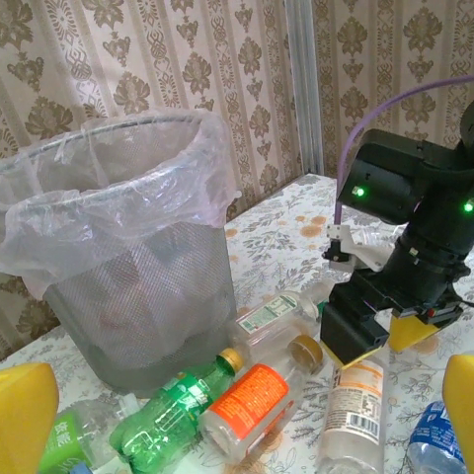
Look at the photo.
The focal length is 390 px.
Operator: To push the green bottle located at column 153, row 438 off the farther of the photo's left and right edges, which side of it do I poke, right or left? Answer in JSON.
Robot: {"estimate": "left"}
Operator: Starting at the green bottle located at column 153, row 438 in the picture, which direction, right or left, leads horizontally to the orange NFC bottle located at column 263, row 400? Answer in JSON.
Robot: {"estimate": "right"}
